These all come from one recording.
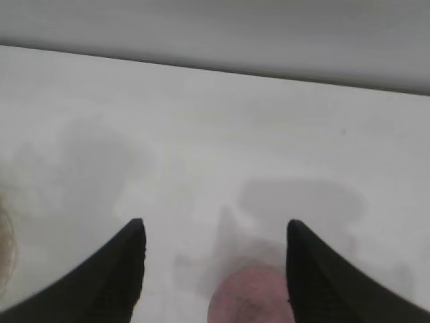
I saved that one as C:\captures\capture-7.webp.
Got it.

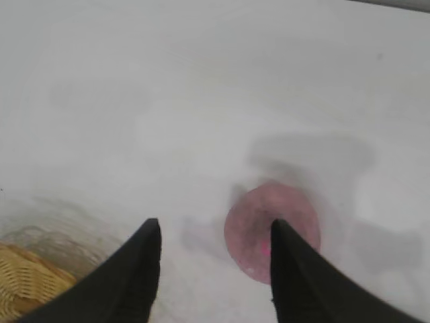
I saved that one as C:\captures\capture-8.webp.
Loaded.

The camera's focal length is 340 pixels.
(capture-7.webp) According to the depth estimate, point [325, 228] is 0.260 m from the camera.
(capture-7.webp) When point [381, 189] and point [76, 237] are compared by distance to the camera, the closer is point [381, 189].
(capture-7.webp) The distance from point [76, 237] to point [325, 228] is 0.214 m.
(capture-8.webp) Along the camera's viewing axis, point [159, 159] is 0.297 m out.
